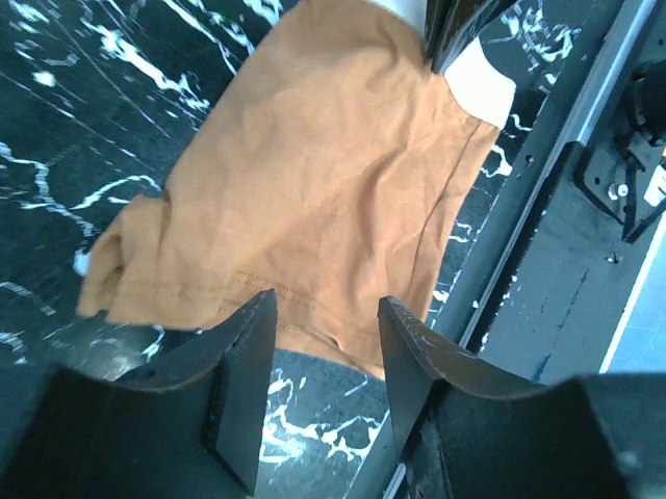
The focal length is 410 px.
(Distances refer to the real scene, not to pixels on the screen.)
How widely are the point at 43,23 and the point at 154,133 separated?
67mm

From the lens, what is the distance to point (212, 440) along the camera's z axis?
7.3 centimetres

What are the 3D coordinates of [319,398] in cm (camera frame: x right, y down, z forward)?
(-0.9, 8.8, 24.4)

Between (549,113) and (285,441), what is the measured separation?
307 mm

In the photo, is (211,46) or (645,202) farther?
(645,202)

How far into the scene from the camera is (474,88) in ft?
0.832

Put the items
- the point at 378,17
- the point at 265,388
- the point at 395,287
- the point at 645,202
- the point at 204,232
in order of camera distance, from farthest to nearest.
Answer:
the point at 645,202, the point at 395,287, the point at 378,17, the point at 204,232, the point at 265,388

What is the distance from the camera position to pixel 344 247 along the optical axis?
0.233 meters

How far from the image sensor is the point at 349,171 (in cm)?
21.6

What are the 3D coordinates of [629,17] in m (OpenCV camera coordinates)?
(0.248, -0.199, 0.338)

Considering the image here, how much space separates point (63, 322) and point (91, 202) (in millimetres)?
60

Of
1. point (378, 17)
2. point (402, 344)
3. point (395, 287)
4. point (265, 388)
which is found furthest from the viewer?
point (395, 287)

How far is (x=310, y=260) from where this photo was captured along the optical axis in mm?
224

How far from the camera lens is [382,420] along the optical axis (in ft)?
0.855

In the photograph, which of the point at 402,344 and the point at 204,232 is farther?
the point at 204,232

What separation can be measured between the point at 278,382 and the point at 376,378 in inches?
2.51

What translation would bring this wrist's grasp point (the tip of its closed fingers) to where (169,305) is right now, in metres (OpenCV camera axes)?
(-0.072, 0.004, 0.031)

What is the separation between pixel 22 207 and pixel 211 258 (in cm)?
9.3

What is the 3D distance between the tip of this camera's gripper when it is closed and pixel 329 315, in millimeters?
79

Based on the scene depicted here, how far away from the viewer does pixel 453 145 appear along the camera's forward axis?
0.259 m

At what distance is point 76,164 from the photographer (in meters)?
0.195

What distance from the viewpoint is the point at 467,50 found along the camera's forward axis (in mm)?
249

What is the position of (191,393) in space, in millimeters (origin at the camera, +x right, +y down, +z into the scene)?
(-22, 22, 63)

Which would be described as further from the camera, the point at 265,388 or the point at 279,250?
the point at 279,250

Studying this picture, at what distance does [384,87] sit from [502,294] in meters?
0.173

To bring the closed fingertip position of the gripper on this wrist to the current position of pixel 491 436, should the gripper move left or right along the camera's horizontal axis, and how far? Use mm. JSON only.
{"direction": "right", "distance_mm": 21}

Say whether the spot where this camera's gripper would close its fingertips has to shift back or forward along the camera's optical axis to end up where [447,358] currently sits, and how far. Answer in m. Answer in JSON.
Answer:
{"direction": "back", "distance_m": 0.060}
